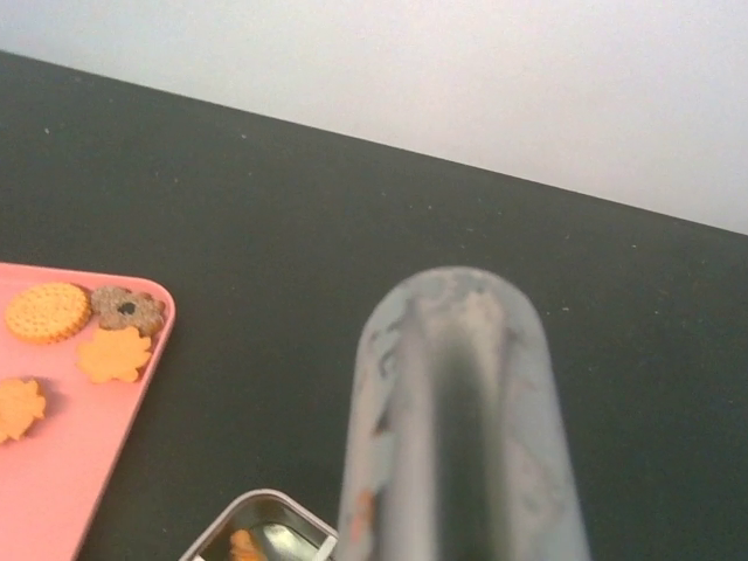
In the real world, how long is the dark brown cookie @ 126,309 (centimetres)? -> 4.9 centimeters
